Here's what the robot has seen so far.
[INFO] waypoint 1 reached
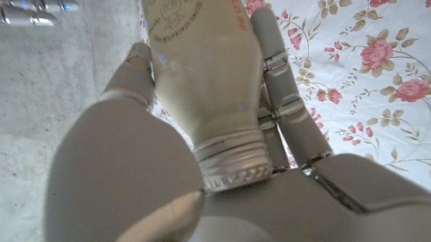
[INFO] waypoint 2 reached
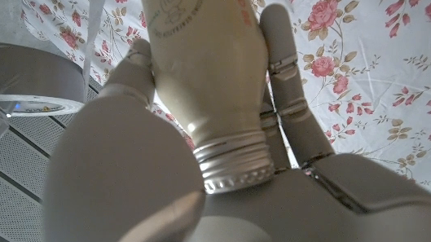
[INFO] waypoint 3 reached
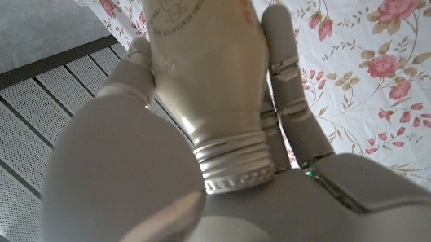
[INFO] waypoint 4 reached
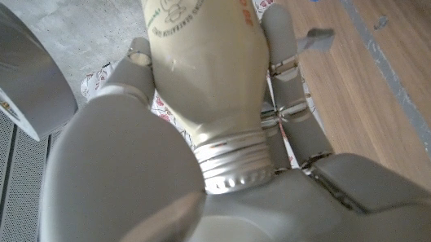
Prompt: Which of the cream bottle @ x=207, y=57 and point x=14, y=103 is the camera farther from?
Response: point x=14, y=103

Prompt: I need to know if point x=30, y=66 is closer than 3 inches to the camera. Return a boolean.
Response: False

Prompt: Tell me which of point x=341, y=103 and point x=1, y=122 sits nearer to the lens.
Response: point x=341, y=103

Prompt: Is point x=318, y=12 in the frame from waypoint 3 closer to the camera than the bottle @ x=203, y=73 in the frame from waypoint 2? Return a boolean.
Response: False

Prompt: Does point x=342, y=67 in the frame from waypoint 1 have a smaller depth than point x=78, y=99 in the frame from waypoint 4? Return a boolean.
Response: True

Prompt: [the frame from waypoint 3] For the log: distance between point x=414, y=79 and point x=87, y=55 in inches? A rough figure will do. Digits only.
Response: 68

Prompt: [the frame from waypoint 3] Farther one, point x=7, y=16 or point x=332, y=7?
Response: point x=7, y=16

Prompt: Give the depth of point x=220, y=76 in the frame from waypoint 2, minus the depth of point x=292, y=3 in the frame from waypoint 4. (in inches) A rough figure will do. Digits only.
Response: -18

